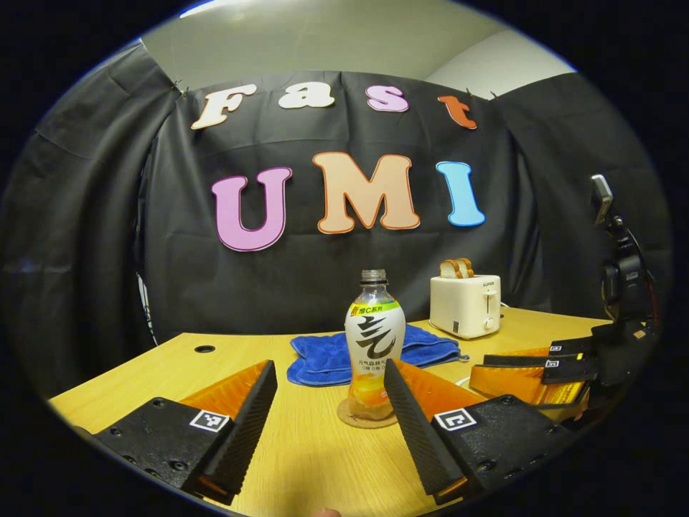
Along the camera's viewing axis, the coaster seen at (368, 418) is 20.5 cm out.
Between the surface at (266, 117) and the surface at (163, 286), the one that lies farther from the camera is the surface at (266, 117).
The coaster seen at (368, 418) and the surface at (266, 117) sit about 104.6 cm from each other.
In camera coordinates, the surface at (426, 162) has a depth of 77.4 cm.
The range from the camera to the surface at (356, 249) is 73.4 cm.
